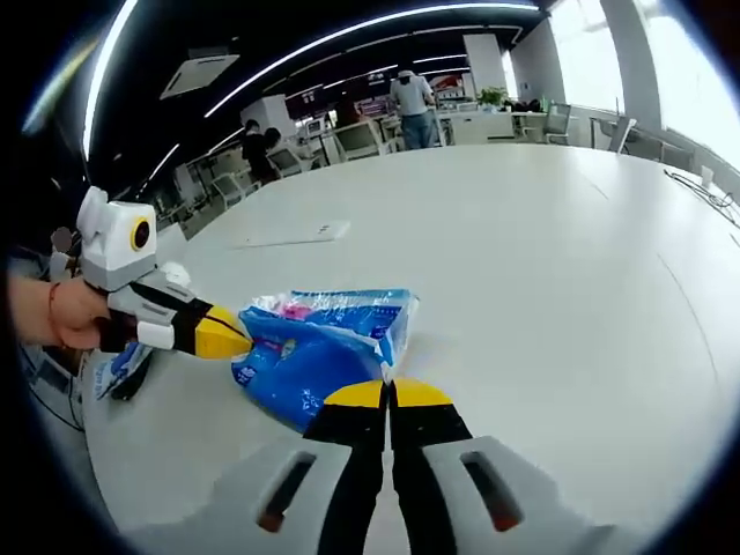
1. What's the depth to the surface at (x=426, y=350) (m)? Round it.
0.17 m
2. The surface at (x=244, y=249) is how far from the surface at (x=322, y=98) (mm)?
3337 mm
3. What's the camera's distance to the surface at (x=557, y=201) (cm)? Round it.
29 cm
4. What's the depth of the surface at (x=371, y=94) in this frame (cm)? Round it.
254 cm
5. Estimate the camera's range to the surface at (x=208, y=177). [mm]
4210 mm
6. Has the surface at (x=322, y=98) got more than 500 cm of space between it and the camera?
no
